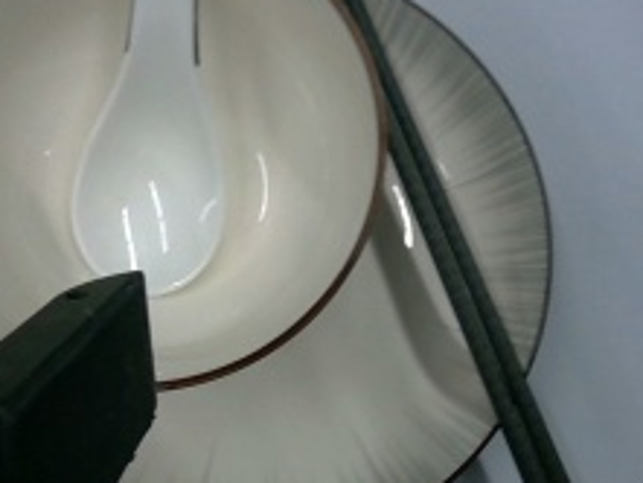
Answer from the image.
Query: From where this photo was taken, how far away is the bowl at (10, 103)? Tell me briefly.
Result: Estimated at 174mm.
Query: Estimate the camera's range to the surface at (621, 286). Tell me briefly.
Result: It's roughly 226mm from the lens.
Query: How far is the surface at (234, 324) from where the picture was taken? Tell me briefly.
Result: Maybe 176mm.
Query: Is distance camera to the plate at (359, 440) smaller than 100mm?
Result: no
